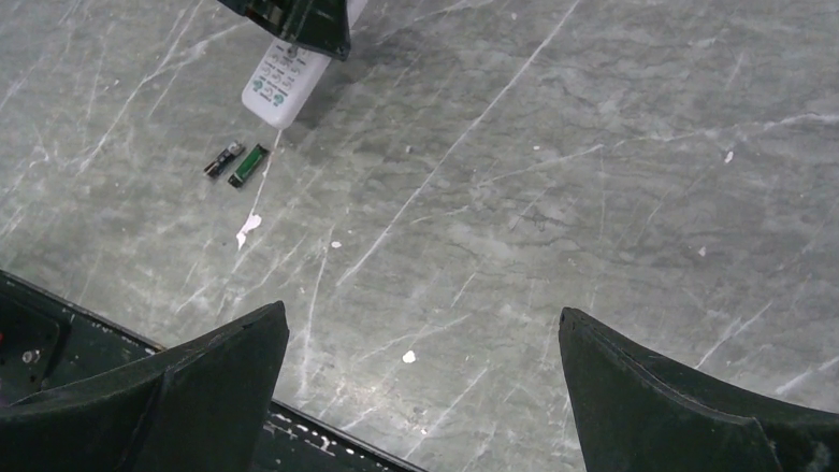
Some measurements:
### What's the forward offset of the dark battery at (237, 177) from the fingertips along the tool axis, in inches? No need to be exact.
Approx. 9 in.

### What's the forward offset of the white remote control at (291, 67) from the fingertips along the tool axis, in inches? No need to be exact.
Approx. 10 in.

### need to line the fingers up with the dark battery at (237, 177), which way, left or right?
I'm going with left.

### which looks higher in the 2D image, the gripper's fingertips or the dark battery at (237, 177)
In the 2D image, the dark battery at (237, 177) appears higher than the gripper's fingertips.

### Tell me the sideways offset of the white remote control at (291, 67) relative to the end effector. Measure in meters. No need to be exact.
About 0.10 m left.

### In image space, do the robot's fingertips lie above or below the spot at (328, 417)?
The robot's fingertips appear above the spot at (328, 417) in the photo.

